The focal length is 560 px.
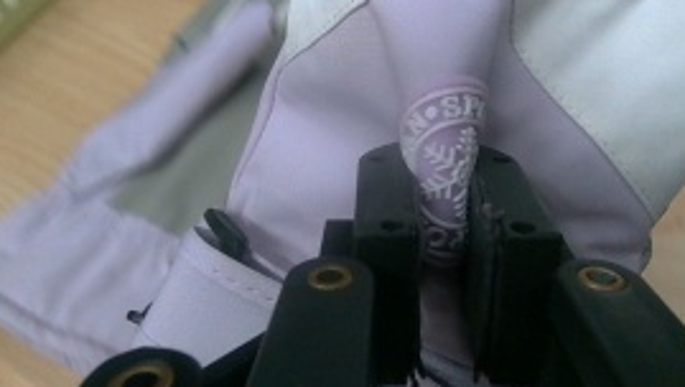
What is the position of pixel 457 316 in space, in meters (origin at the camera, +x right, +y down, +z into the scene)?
(0.020, 0.021, 0.095)

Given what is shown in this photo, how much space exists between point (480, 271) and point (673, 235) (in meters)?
0.20

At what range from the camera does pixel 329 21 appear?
0.09m

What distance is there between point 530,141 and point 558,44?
0.70 inches

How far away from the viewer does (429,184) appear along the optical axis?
8.9cm

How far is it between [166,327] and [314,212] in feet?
0.14

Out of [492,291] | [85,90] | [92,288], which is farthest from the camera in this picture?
[85,90]

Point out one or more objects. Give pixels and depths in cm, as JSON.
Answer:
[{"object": "flat glove", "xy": [95, 232], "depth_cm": 25.6}]

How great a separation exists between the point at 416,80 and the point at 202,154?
199 millimetres

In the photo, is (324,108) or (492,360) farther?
(324,108)

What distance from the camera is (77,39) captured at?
15.15 inches

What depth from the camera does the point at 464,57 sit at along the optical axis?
0.279 feet

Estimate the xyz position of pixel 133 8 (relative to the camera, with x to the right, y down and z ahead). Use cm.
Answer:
(-14.5, -12.9, 39.0)

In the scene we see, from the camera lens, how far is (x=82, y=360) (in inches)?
9.06

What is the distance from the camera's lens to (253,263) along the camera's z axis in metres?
0.14

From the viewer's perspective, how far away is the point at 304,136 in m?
0.12

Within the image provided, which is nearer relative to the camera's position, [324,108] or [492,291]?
[492,291]

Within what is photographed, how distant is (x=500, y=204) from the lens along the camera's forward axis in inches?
3.15
